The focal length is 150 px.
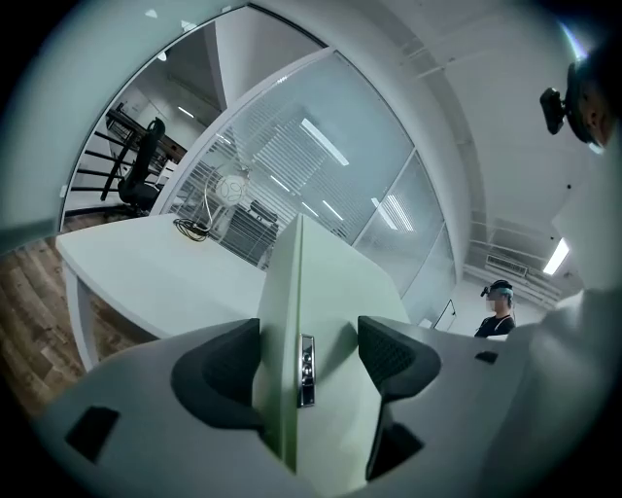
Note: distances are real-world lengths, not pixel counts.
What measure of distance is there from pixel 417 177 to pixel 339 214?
0.916m

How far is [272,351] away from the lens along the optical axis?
0.217 feet

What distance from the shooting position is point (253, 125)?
0.593 m

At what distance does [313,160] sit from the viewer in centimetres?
75.6

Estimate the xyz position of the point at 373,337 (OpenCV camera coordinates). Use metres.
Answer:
(0.034, 0.048, 0.069)

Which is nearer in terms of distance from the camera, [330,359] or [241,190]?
[330,359]

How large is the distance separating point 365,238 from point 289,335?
1042 mm

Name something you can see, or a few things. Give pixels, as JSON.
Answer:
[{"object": "panel", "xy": [291, 282]}]

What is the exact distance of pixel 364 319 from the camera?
0.264 ft

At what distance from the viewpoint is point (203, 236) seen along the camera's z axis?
0.562 metres

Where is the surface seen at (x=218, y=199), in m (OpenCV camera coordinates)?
(-0.457, -0.243, 0.634)

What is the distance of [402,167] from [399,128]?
1.132ft

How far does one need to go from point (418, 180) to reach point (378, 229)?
0.681 metres

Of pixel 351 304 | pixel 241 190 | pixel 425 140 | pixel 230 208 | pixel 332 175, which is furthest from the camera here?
pixel 425 140

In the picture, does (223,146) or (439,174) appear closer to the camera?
(223,146)

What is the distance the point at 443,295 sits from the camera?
80.97 inches

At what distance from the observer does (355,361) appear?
0.079 meters

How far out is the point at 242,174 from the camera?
54.4 centimetres
